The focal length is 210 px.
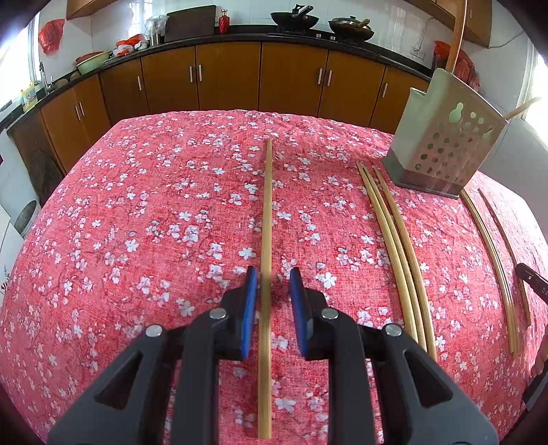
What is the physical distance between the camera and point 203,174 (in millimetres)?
188

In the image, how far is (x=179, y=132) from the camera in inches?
9.41

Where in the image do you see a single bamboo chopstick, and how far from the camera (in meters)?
(266,218), 0.159 meters

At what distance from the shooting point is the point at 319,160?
218 mm

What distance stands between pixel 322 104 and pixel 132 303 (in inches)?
53.59

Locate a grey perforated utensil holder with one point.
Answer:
(445,143)

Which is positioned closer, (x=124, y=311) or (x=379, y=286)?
(x=124, y=311)

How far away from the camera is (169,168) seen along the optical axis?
0.19m

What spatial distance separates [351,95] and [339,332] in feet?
4.56

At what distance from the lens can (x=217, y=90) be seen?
3.443 ft

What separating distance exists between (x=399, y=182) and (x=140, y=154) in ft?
1.00

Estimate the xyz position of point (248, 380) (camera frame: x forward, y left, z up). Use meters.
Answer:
(0.089, 0.013, -0.084)

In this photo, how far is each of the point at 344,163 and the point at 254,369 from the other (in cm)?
21.1

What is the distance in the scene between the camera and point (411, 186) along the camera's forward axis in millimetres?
204

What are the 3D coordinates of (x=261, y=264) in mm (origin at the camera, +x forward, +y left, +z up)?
(134, 7, -27)

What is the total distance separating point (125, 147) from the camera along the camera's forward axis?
219 millimetres

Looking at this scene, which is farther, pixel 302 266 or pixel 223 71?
pixel 223 71

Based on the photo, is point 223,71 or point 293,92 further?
point 293,92

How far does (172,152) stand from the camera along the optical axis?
0.21 meters
